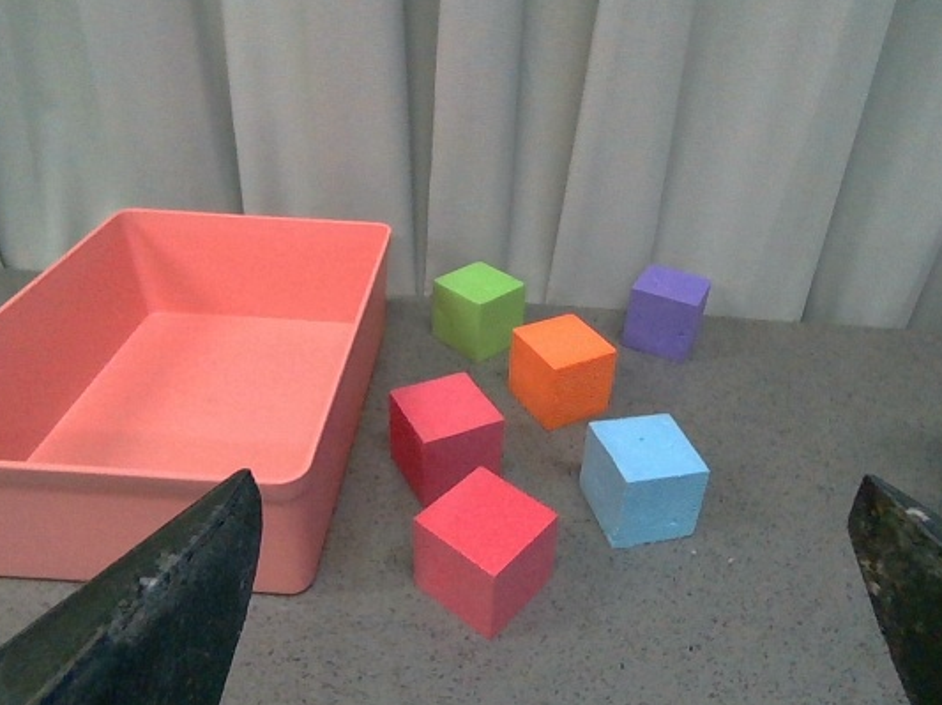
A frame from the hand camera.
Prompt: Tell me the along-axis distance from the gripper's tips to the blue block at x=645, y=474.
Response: around 266 mm

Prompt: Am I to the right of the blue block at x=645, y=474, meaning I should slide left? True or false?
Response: false

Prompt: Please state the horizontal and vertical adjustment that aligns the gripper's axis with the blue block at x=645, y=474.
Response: right 90 mm, then down 207 mm

